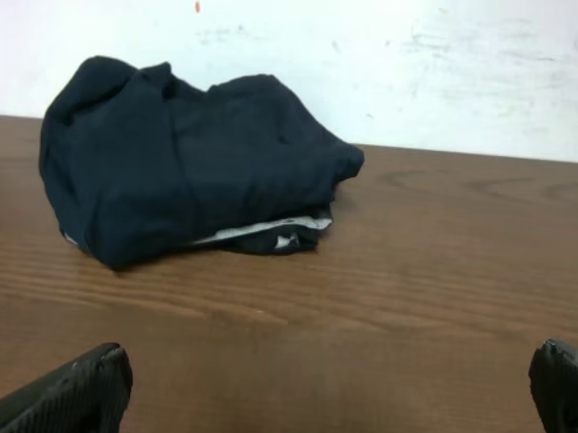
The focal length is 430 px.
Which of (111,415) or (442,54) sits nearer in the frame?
(111,415)

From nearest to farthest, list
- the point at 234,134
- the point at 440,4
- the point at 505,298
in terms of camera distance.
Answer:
1. the point at 505,298
2. the point at 234,134
3. the point at 440,4

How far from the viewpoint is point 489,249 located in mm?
403

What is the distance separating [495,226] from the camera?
0.44 meters

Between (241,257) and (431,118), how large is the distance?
13.37 inches

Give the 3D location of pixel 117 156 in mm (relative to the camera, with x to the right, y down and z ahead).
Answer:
(-128, -45, 336)

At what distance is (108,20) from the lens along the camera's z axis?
0.56m

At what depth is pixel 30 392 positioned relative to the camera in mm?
74

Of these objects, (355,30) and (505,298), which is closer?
(505,298)

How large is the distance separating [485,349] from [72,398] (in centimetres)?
29.5

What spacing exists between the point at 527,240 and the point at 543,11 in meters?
0.28

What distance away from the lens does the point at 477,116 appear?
554 millimetres

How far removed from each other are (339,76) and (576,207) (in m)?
0.33

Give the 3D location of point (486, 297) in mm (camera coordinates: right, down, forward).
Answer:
(168, 69, 347)

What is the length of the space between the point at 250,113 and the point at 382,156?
21.2 centimetres

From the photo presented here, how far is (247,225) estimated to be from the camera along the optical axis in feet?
1.23

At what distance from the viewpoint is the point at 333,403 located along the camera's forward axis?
0.880 feet

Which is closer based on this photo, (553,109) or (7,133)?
(553,109)

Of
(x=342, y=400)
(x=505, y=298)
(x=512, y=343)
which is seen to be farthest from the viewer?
(x=505, y=298)

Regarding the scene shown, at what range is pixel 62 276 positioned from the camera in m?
0.37

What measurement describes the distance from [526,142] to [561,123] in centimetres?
5.0

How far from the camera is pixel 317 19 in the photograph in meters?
0.52

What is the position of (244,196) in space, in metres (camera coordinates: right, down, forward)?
(-0.034, -0.016, 0.343)
